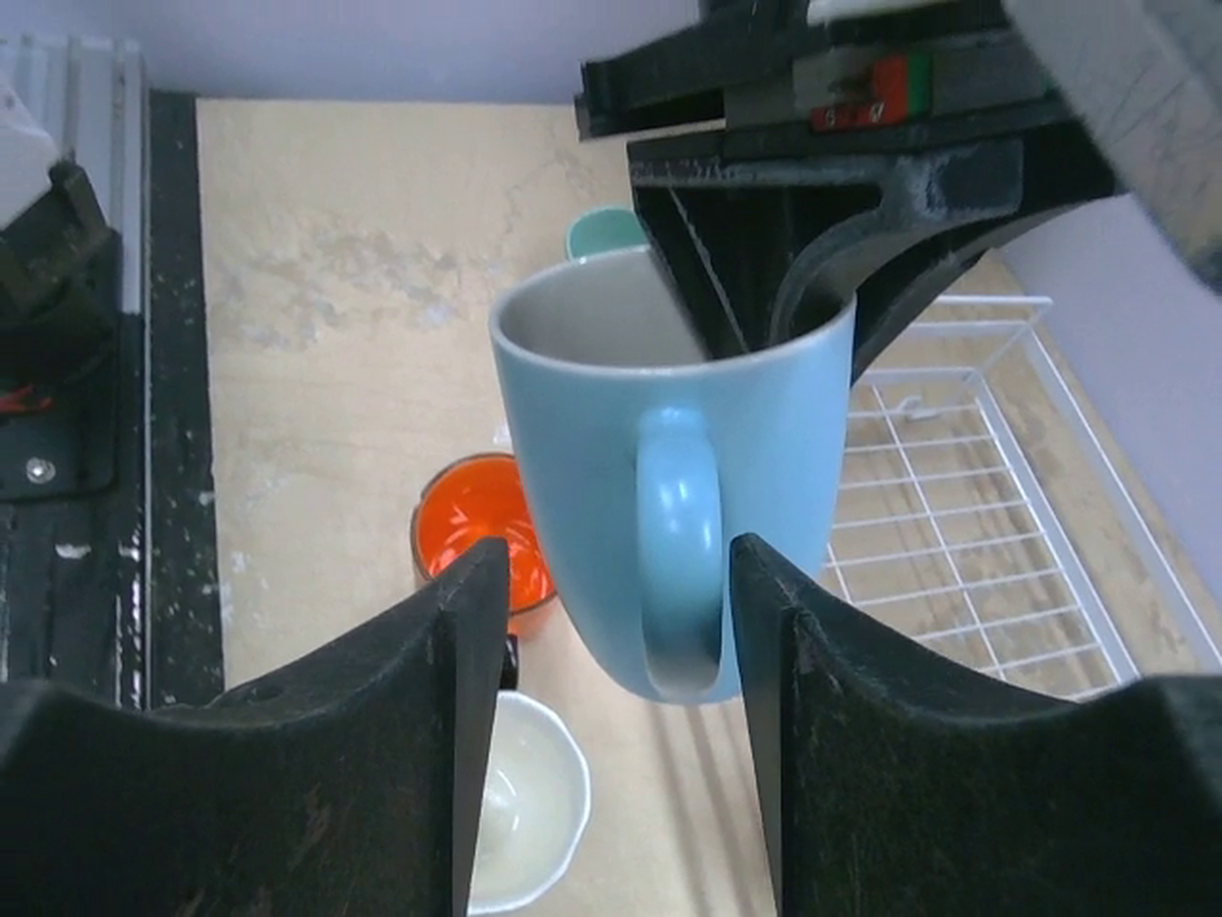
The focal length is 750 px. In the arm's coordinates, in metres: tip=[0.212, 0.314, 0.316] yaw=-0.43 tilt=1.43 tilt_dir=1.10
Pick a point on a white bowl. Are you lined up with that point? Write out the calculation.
White bowl: pixel (526, 791)
Going straight down, the gripper lands at: (617, 548)
Error right in the picture ≈ 0.015 m (measured parallel to the ground, though from here the point appears left of the landing spot)
Error up in the picture ≈ -0.012 m
Picture right, in the arm's axes = (cos(yaw), sin(yaw)) = (cos(-0.43), sin(-0.43)) = (0.909, -0.417)
Picture up, in the arm's axes = (-sin(yaw), cos(yaw)) = (0.417, 0.909)
Move = error right × picture right + error up × picture up = 0.015 × (0.909, -0.417) + (-0.012) × (0.417, 0.909) = (0.009, -0.017) m
New position = tip + move = (0.212, 0.314) + (0.009, -0.017) = (0.221, 0.297) m
Length of the move = √(0.009² + (-0.017)²) = 0.019 m
Lined up (within 0.02 m)? 0.019 < 0.02, so yes
